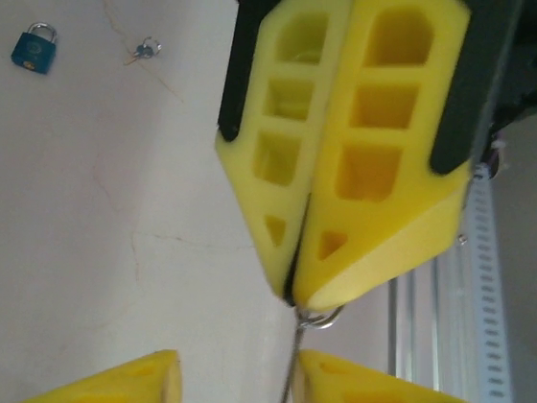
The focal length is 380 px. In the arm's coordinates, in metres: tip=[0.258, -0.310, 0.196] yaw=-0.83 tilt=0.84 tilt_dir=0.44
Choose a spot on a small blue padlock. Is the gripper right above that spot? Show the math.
Small blue padlock: at (35, 47)
Where the gripper would land: (153, 366)
Offset right in the image ≈ -0.104 m
Offset up in the image ≈ 0.227 m
Image right, in the arm's axes = (cos(yaw), sin(yaw)) = (cos(-0.83), sin(-0.83)) = (0.675, -0.738)
Image up, in the arm's axes = (-sin(yaw), cos(yaw)) = (0.738, 0.675)
Move = offset right · image right + offset up · image up = -0.104 · (0.675, -0.738) + 0.227 · (0.738, 0.675) = (0.097, 0.230) m
New position = tip + move = (0.258, -0.310) + (0.097, 0.230) = (0.355, -0.080) m
Distance to move = √(0.097² + 0.230²) = 0.250 m
Lined up (within 0.02 m)? 0.250 ≥ 0.02, so no
